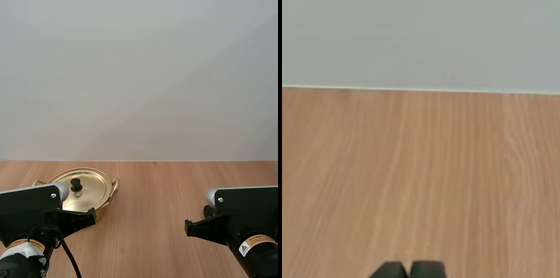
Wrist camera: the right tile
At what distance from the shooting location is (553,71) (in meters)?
0.41

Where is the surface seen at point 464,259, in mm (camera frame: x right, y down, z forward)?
(24, 67, 285)

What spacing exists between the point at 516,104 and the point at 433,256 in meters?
0.17

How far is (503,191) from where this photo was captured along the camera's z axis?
33.0 cm

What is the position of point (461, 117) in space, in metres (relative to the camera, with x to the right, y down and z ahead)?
(0.032, -0.017, 0.402)

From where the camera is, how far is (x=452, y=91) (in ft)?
1.42

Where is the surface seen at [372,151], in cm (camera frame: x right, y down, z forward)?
(-3.4, 0.9, 37.0)

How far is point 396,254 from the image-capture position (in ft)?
0.96

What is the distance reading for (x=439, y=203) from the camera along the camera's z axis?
32.4 centimetres

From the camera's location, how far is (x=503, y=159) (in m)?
0.36

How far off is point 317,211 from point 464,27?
0.592ft

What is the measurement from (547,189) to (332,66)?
0.678 feet

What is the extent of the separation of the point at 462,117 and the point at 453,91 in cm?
3.9

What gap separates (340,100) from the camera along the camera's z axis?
428mm

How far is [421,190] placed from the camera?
0.34 metres

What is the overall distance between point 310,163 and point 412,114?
9.0 cm

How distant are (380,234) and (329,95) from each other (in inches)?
6.57

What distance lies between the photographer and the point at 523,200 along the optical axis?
322 mm
